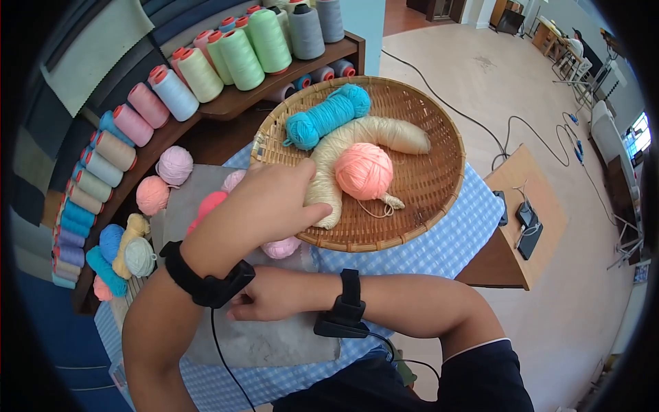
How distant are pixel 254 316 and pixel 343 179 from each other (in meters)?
0.212

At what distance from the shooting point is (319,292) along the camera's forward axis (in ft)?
0.740

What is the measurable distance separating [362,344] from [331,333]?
0.210 feet

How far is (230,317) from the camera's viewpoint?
22.8 centimetres

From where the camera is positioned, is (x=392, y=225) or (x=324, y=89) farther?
(x=324, y=89)

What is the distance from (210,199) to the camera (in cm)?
26.0

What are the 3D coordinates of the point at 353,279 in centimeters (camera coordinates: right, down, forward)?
(2.3, 9.5, 24.7)

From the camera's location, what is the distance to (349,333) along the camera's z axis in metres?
0.241

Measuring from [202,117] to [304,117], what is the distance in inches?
8.32

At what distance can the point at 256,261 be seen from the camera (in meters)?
0.309

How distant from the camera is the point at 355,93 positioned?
31.0 cm

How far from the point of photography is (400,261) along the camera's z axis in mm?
296

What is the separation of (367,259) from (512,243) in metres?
0.532

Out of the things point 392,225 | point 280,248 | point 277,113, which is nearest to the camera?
point 280,248

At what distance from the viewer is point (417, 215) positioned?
0.290 m

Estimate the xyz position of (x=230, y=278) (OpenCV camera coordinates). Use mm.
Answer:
(-110, 81, 194)

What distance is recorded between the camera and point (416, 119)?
1.100 ft

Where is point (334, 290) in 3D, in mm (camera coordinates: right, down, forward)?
(-1, 101, 227)

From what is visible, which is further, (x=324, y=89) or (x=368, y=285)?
(x=324, y=89)

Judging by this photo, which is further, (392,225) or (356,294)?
(392,225)

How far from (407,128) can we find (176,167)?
0.417 meters

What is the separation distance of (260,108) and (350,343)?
18.93 inches

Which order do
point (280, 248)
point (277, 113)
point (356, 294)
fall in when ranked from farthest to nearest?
point (277, 113), point (280, 248), point (356, 294)
